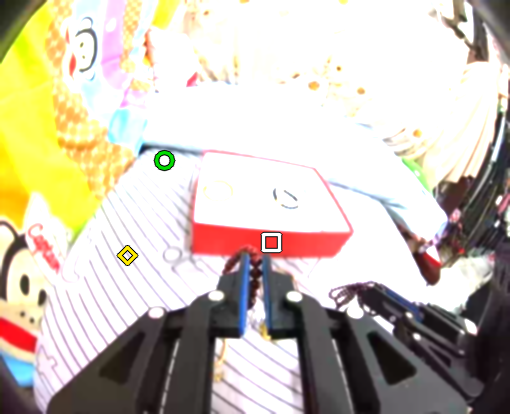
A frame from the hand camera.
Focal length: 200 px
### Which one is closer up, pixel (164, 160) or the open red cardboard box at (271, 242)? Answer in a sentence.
The nearer one is the open red cardboard box at (271, 242).

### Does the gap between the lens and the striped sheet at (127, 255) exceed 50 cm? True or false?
False

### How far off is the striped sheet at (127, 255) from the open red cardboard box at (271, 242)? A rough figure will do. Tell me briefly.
About 20 cm apart.

